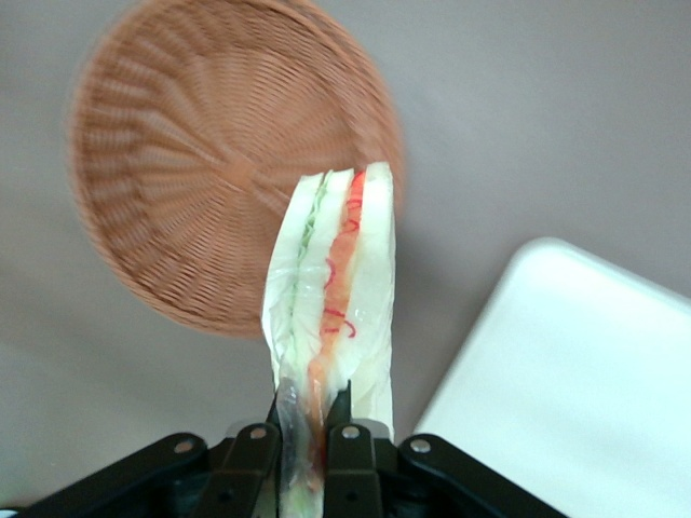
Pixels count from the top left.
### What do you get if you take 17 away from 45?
Taking 17 away from 45 leaves 28.

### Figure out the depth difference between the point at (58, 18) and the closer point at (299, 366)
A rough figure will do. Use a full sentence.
Subtracting the depth of the point at (299, 366) from that of the point at (58, 18) gives 0.26 m.

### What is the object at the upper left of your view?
A round woven basket

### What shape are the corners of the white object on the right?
The corner that can be seen is rounded.

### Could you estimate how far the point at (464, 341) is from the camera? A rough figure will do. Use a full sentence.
The z-distance from the camera to the point at (464, 341) is 0.42 m.

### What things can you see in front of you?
A wrapped sandwich, a wicker basket and a white tray-like object

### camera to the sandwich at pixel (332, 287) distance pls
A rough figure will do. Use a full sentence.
The distance between the lens and the sandwich at pixel (332, 287) is 0.15 m.

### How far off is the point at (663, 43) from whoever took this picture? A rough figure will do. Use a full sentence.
The distance from the camera to the point at (663, 43) is 0.34 m.

